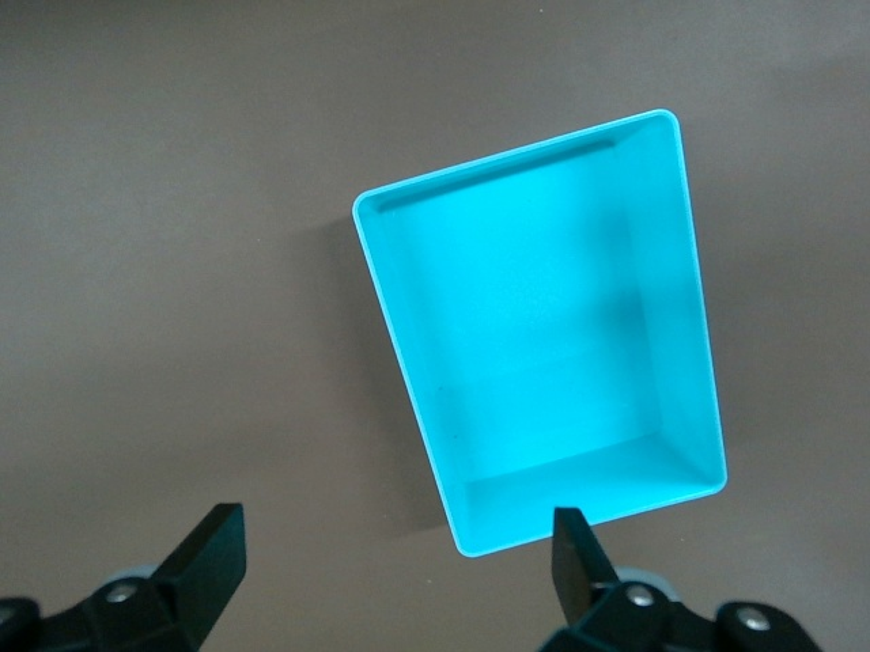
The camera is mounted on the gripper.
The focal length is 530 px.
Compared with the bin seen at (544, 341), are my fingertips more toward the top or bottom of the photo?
bottom

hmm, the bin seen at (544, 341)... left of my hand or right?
right

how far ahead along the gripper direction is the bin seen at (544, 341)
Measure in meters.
approximately 0.330 m

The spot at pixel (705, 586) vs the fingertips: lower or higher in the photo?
lower

